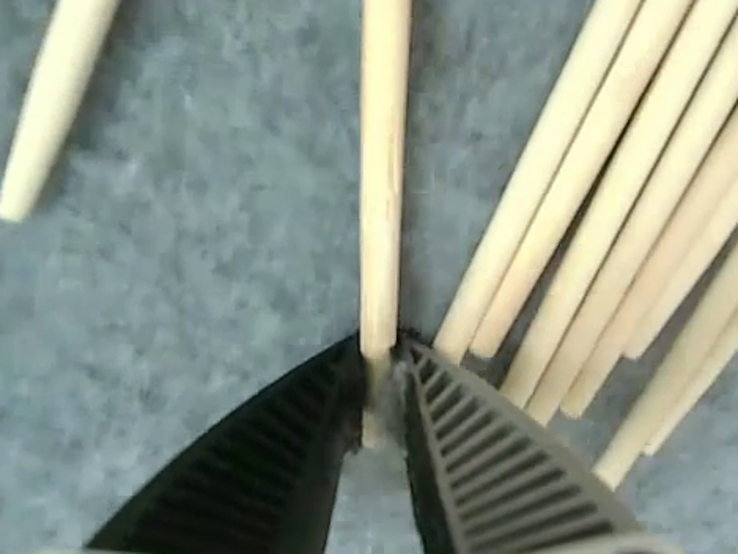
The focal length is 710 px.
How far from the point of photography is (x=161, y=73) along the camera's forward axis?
3.54 inches

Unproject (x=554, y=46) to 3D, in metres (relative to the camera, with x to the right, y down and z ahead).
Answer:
(0.025, -0.031, 0.094)

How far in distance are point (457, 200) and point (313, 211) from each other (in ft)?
0.071

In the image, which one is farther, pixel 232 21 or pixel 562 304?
pixel 562 304

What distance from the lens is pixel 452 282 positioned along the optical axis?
115mm

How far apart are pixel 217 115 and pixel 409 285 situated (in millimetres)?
40

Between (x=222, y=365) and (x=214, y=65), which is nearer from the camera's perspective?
(x=214, y=65)

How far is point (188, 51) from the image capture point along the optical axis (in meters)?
0.089

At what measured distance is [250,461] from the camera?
3.83 inches

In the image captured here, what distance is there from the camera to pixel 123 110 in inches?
3.63

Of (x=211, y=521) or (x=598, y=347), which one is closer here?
(x=211, y=521)

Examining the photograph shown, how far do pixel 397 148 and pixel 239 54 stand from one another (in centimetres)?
2.3

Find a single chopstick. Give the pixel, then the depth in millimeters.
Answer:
(386,104), 91 millimeters

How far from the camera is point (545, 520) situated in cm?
8.6

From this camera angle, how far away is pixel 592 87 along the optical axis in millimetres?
95

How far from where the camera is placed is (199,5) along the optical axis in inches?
3.38

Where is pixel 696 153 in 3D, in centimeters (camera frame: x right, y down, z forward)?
(4.9, -1.9, 10.4)

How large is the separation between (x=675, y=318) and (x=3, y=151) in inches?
4.31
